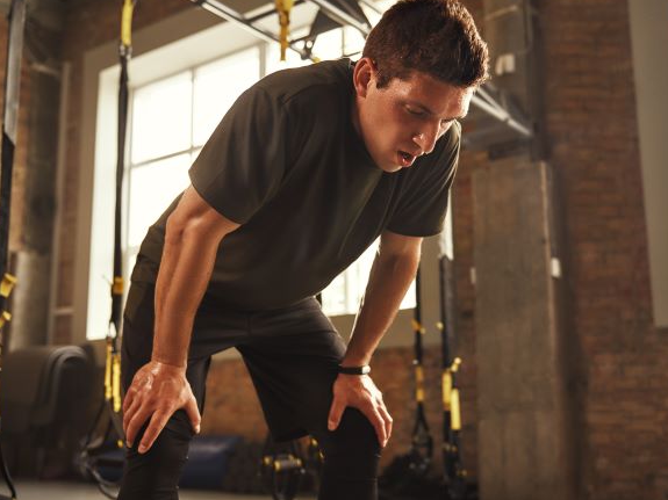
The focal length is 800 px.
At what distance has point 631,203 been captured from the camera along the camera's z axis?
5.16 metres

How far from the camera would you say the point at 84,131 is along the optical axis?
8.58 metres

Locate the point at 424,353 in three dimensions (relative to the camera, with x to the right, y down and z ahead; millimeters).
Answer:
(662, 756, 5857)

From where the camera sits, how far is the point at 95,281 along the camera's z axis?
8191 millimetres

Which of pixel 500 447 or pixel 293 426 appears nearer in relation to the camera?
pixel 293 426

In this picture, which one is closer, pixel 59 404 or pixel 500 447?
pixel 500 447

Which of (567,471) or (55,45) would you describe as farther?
(55,45)

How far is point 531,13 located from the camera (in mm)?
5552

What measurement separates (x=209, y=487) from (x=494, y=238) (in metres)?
3.01

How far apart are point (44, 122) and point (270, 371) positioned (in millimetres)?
7748

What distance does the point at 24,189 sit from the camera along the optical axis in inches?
338

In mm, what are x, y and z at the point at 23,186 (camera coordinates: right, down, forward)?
(-3310, -682, 8575)

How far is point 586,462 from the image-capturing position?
506 cm

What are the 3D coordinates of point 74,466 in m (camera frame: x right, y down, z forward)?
(-2.39, 2.00, 7.38)

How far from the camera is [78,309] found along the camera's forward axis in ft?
26.8

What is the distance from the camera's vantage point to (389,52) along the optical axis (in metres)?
1.52

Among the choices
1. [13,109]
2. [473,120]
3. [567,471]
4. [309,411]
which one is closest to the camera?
[309,411]

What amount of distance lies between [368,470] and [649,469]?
3.64 m

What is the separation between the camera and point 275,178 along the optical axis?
1561 mm

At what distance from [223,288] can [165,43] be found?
6.73m

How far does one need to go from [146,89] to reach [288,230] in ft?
24.6

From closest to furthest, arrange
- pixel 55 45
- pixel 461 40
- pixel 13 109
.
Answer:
pixel 461 40, pixel 13 109, pixel 55 45

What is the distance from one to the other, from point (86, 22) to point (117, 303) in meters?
6.69
